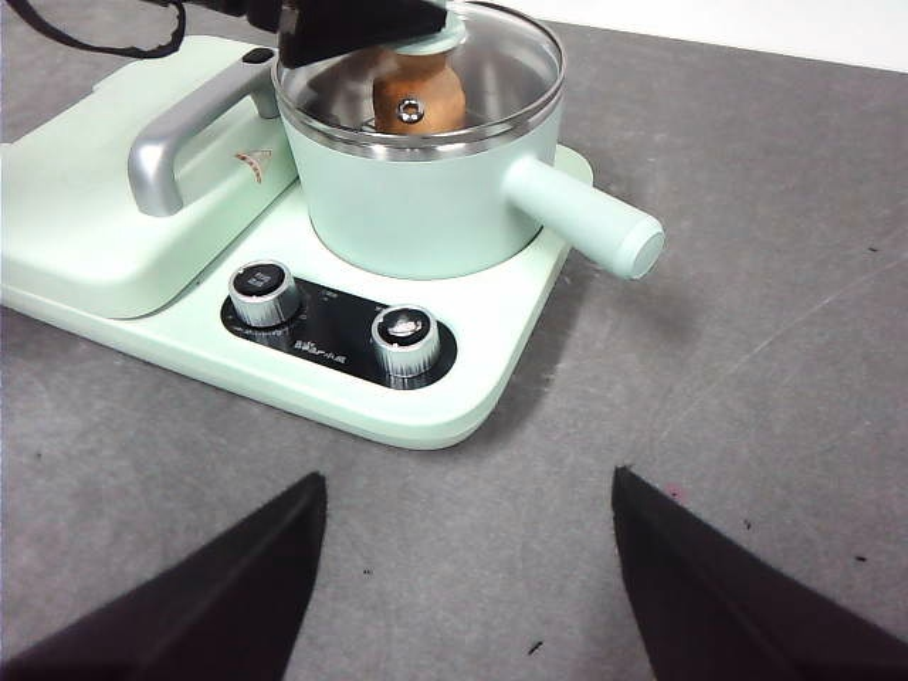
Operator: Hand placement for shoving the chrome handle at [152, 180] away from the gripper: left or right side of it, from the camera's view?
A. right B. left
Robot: A
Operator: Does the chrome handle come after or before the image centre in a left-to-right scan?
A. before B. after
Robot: A
